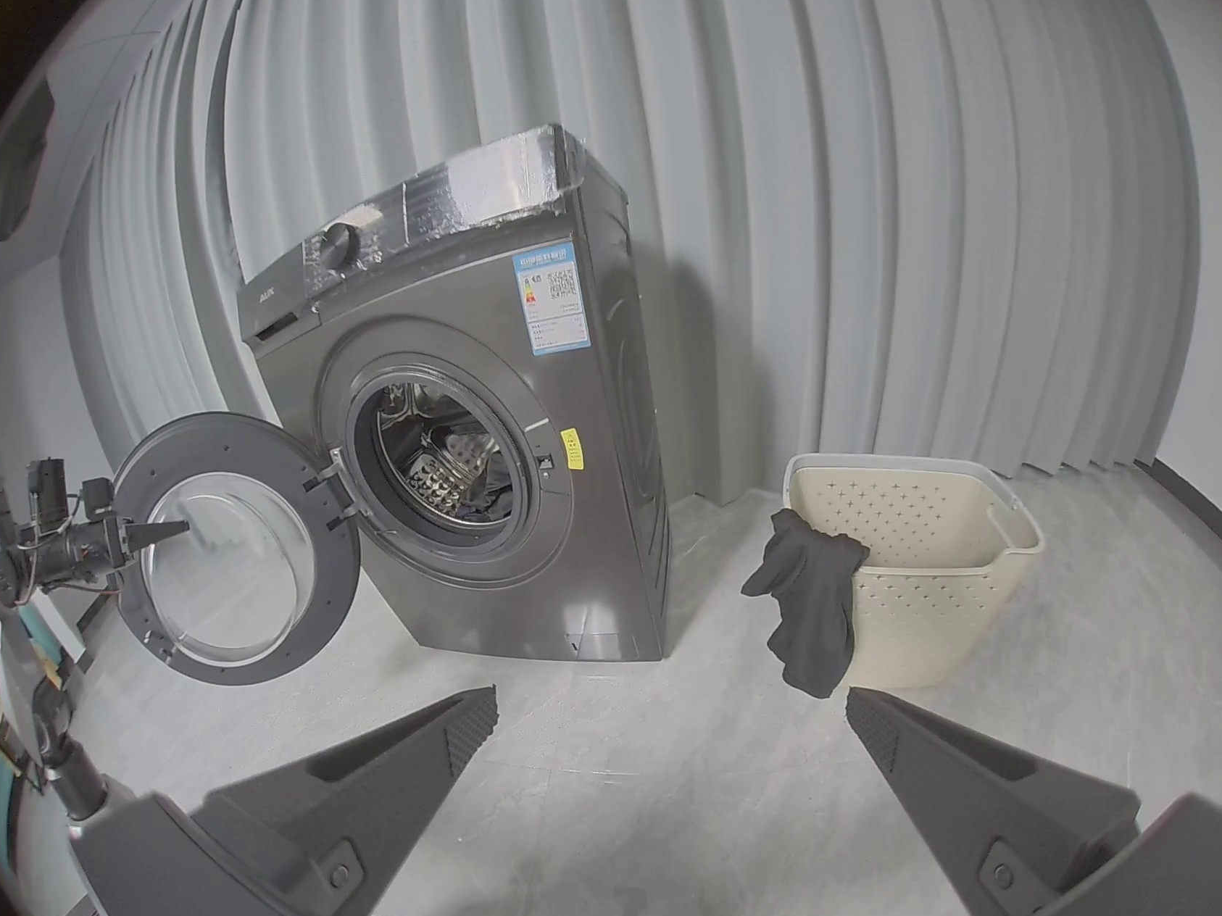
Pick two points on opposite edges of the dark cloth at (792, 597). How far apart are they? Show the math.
True span ≈ 14.9 cm
Opposite edges: (747, 579), (852, 623)
Span in pixels = sqrt((852 - 747)^2 + (623 - 579)^2) = 114 px
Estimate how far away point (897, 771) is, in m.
0.071
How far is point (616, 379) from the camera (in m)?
0.447
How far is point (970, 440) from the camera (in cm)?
97.1
